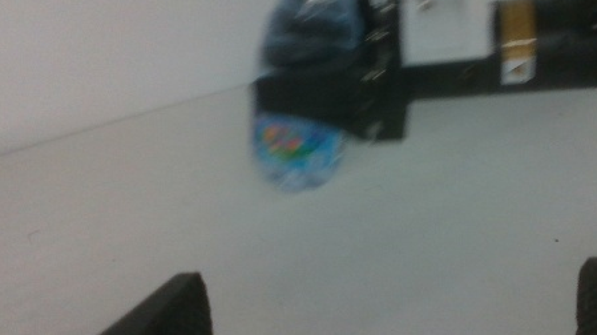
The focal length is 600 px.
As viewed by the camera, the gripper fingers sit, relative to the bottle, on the right.
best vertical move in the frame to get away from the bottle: down
